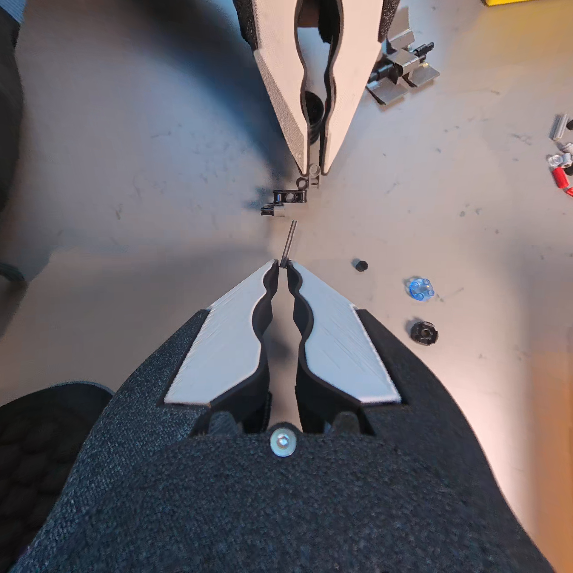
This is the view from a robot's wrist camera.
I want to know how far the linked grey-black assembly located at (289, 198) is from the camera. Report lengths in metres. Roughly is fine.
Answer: 0.16 m
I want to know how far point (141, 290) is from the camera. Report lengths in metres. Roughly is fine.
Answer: 0.17 m
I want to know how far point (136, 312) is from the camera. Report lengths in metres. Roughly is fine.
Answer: 0.16 m
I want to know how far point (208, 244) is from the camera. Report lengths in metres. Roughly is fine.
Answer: 0.17 m
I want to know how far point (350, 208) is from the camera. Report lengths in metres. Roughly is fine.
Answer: 0.18 m
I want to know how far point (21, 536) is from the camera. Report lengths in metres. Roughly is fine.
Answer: 0.12 m
